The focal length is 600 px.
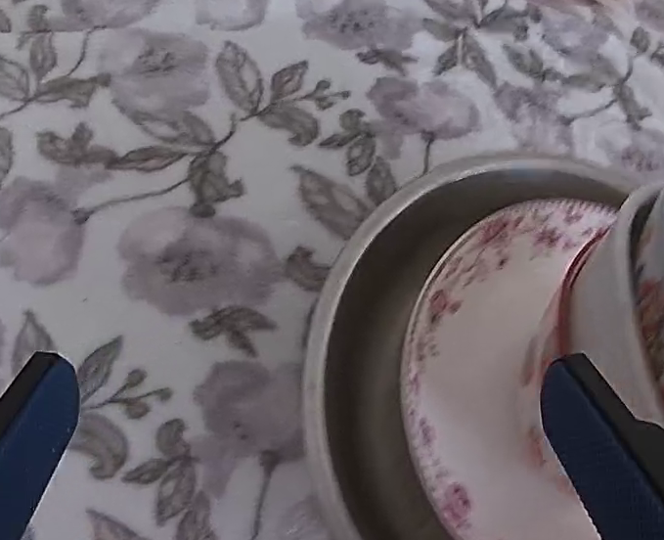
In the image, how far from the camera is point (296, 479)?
0.25 m

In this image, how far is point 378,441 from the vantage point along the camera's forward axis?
20.5 centimetres

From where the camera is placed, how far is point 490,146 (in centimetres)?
33.8

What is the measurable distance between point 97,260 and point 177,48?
142 mm

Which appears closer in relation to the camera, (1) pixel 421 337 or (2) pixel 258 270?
(1) pixel 421 337

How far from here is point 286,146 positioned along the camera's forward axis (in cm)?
31.7

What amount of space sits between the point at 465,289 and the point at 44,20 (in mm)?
299

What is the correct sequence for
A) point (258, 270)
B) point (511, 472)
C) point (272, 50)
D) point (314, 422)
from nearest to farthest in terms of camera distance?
1. point (314, 422)
2. point (511, 472)
3. point (258, 270)
4. point (272, 50)

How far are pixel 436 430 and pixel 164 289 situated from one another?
13.8 centimetres

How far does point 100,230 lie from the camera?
28.0 cm

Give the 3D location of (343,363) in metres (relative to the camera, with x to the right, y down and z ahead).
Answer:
(0.004, 0.034, 0.214)

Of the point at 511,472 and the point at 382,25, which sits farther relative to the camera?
the point at 382,25

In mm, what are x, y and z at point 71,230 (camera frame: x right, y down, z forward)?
(-128, -17, 276)

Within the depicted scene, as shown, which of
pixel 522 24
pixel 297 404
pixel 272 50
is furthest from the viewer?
pixel 522 24

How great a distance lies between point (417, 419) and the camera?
0.21 metres

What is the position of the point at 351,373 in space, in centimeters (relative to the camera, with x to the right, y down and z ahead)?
(0.7, 3.7, 21.4)

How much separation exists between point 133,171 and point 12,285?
0.09 metres

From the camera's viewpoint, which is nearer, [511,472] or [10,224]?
[511,472]

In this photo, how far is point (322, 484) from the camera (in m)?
0.19

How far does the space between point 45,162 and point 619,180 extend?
0.971 feet

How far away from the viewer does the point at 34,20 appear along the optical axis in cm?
32.3

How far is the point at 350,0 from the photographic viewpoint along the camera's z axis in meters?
0.36

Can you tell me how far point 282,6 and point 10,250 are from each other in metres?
0.22
